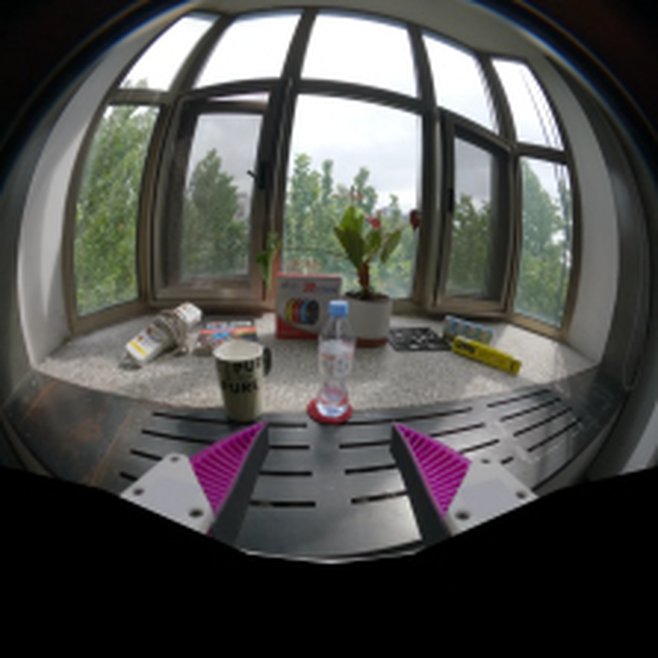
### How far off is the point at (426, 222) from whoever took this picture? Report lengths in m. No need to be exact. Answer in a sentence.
From the viewpoint of this photo, the point at (426, 222) is 1.11 m away.

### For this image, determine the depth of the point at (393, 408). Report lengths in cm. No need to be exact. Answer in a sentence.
The camera sees the point at (393, 408) at a depth of 52 cm.

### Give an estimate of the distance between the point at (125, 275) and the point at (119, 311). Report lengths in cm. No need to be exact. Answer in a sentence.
The distance from the point at (125, 275) to the point at (119, 311) is 17 cm.

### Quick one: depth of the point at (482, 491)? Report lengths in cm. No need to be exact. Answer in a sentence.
The z-distance from the camera to the point at (482, 491) is 7 cm.

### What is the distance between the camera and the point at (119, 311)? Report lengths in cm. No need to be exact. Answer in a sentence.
Seen from the camera, the point at (119, 311) lies at a depth of 88 cm.

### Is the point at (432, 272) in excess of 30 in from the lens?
yes

